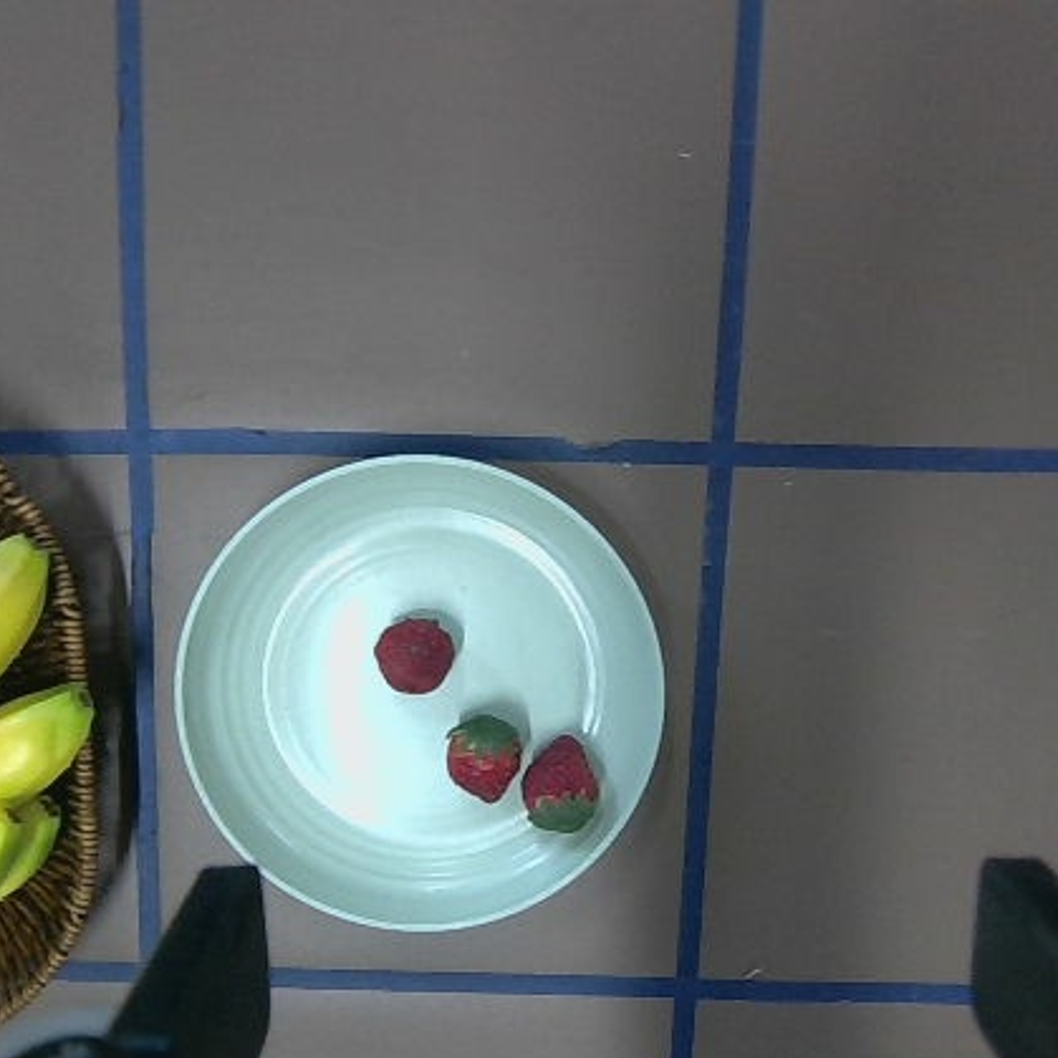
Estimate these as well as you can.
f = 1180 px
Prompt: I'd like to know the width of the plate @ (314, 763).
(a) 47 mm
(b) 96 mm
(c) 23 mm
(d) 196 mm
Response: (d) 196 mm

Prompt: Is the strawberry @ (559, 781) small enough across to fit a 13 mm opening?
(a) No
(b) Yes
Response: (a) No

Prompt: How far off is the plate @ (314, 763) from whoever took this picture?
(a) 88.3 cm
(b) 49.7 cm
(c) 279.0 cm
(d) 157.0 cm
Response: (b) 49.7 cm

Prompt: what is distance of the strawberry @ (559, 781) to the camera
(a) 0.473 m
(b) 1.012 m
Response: (a) 0.473 m

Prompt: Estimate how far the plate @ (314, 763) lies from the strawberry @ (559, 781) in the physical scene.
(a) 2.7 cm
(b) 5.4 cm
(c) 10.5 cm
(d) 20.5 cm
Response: (c) 10.5 cm

